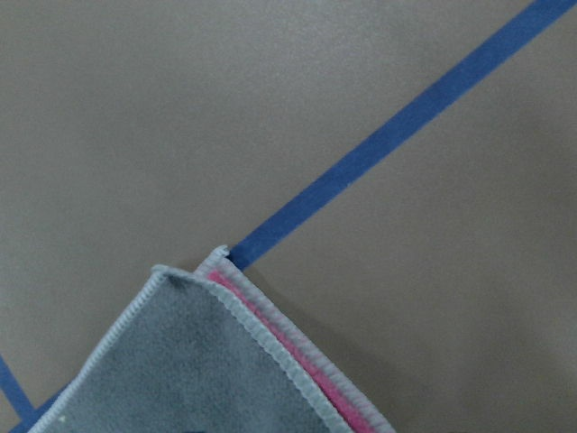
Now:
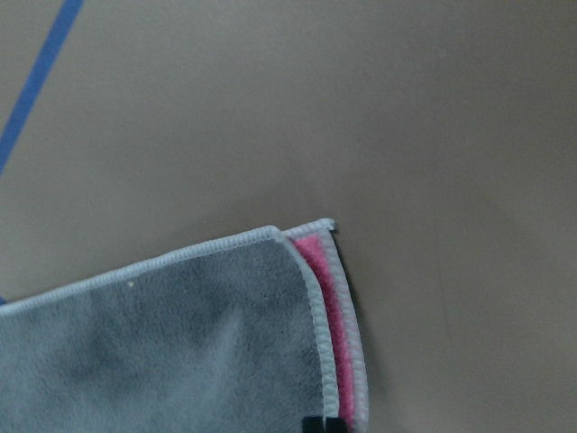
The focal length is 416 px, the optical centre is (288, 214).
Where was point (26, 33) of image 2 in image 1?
[238, 209]
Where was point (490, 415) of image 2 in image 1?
out of view
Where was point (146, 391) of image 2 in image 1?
out of view
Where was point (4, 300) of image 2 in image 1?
out of view
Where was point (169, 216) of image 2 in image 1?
out of view
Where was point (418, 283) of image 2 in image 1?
out of view
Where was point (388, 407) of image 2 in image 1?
out of view
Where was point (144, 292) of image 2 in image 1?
out of view
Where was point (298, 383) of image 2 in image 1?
out of view
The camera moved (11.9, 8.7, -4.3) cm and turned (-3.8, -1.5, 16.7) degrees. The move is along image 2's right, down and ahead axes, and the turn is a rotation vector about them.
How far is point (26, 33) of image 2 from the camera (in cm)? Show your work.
Same point in image 1: (238, 209)
Lens distortion: small
Corrected for the turn = (238, 209) rotated by (3.8, 1.5, -16.7) degrees = (245, 195)
Disparity in x = 245 - 26 = 219 px
Pixels from centre = 245 - 288 = -43 px
Depth = (focal length · move right - pixels from centre · move ahead) / disparity = (416 · 11.9 - (-43) · (-4.3)) / 219 = (4950.4 - 184.9) / 219 = 4765.5 / 219 = 21.8 cm
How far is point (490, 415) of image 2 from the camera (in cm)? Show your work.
Same point in image 1: out of view, so can't triangulate
Estimated depth ≈ 19.3 cm
